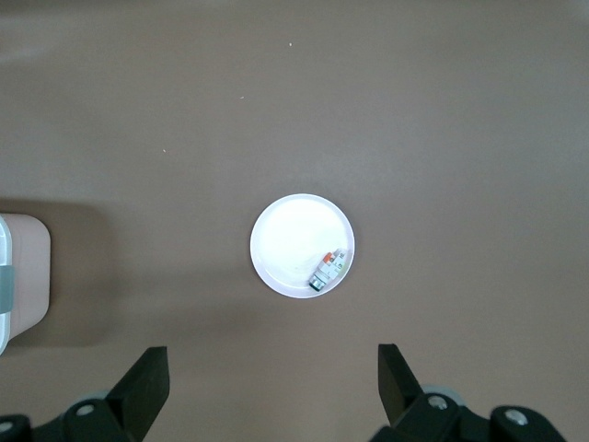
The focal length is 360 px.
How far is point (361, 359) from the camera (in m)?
0.657
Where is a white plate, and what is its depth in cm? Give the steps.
Location: (286, 241)
Opposite edges: (249, 246), (354, 246)
Span in the image = 354 - 249 = 105 px
Physical span ≈ 18.6 cm
Depth = focal length * physical span / span in the image = 360 * 18.6 / 105 = 63.8 cm
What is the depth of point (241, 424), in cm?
65.1
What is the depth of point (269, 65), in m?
0.635
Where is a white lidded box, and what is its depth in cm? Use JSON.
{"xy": [21, 276], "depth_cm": 52.7}
